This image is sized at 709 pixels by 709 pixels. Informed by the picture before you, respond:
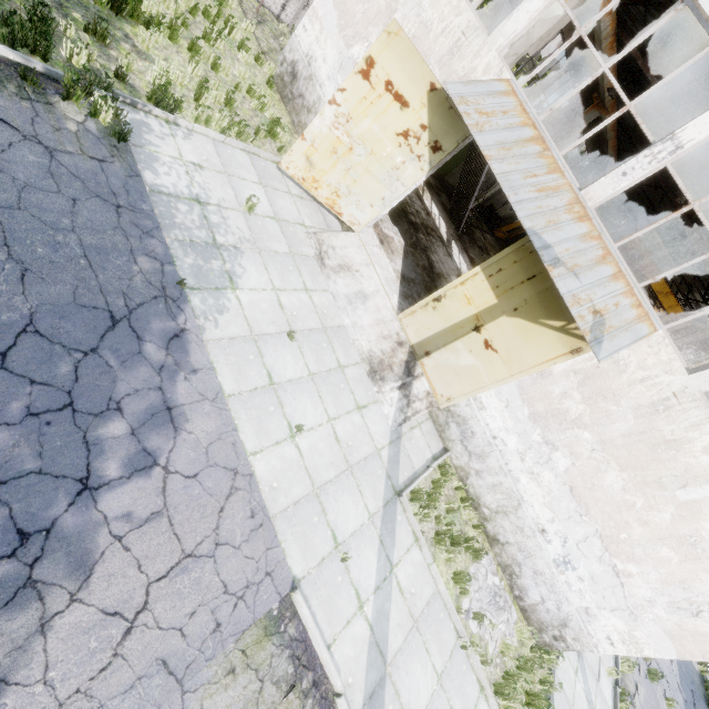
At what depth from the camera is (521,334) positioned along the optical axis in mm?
8227

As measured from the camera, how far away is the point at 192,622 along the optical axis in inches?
164

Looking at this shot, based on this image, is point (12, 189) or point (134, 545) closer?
point (134, 545)

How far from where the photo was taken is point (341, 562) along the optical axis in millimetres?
5887

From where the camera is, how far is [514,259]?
26.6 ft

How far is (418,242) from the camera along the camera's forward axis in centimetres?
1405

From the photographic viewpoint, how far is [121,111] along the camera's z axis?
6316 mm

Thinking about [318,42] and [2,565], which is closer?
[2,565]

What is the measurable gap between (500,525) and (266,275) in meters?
8.45

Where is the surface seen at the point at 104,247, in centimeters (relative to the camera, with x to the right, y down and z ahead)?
(-374, -160, 530)

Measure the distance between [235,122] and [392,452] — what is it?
28.7ft

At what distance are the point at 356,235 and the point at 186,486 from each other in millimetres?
8135

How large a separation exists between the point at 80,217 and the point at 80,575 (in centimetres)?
473

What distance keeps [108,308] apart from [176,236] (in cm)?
201

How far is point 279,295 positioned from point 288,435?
3060 mm

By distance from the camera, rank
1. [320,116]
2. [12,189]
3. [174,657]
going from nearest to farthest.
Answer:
[174,657] → [12,189] → [320,116]

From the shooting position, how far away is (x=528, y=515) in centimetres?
867

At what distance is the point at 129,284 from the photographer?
5.33 m

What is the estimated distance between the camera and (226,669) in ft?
13.8

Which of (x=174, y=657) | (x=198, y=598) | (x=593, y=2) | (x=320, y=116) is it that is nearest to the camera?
(x=174, y=657)

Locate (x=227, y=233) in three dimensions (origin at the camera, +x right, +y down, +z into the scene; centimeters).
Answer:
(-260, -249, 727)

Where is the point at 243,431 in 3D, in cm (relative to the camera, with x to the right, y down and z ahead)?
(-178, 123, 566)

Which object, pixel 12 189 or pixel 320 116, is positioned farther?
pixel 320 116
